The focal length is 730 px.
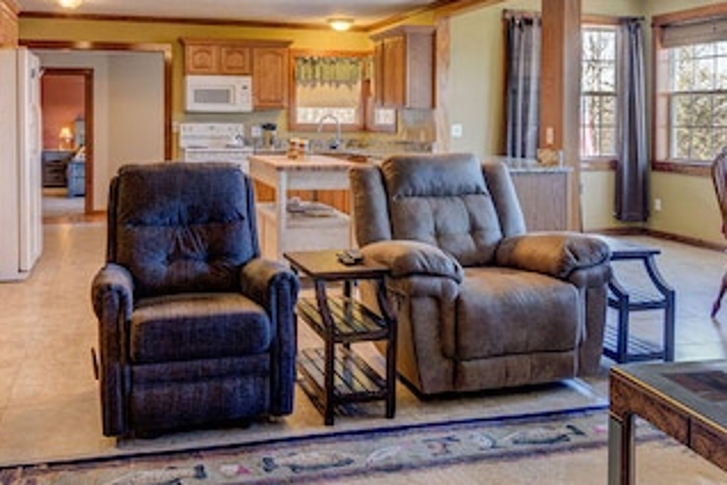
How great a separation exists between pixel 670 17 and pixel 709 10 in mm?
464

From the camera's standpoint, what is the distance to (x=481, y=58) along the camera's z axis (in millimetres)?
7536

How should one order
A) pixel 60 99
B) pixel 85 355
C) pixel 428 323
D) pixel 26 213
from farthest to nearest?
pixel 60 99
pixel 26 213
pixel 85 355
pixel 428 323

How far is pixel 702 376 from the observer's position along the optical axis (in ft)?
7.20

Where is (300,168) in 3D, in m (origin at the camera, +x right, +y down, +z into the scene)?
(-0.46, -0.54, 5.24)

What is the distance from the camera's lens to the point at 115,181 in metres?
3.10

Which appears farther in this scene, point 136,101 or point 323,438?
point 136,101

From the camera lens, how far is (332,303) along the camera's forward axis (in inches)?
140

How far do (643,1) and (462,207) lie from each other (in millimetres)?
5157

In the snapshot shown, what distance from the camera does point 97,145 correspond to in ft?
30.7

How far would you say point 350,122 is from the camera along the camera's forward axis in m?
8.84

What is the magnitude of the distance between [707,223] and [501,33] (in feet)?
8.84

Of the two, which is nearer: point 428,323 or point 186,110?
point 428,323

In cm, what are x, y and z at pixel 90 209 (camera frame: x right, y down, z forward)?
(-357, -44, 938)

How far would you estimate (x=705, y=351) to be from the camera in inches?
158

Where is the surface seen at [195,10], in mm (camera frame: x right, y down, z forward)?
(-1794, -2475, 7491)

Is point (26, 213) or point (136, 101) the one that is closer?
point (26, 213)

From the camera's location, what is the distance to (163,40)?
8007mm

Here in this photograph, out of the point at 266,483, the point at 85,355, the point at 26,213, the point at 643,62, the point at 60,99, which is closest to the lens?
the point at 266,483

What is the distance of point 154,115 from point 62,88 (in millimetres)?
4050

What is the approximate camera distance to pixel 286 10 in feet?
25.0

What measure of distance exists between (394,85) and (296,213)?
2802 millimetres

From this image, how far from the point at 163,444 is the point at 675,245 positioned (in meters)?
5.95
